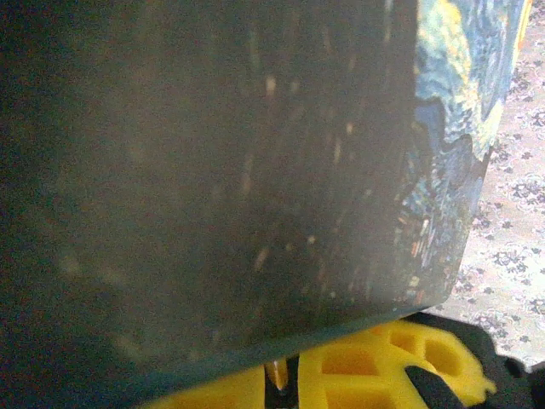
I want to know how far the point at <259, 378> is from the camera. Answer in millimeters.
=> 57 mm
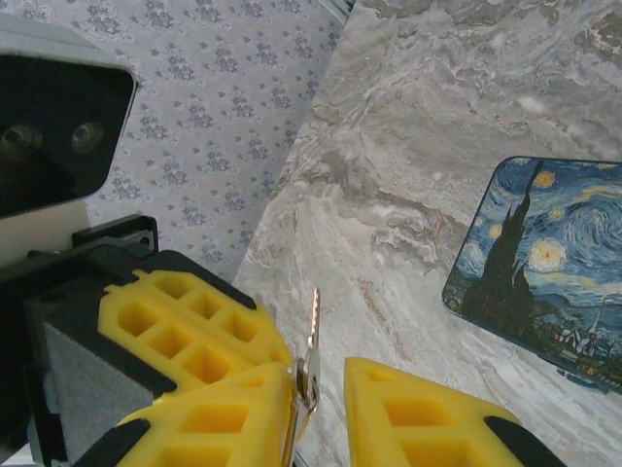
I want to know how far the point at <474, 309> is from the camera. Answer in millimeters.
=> 269 mm
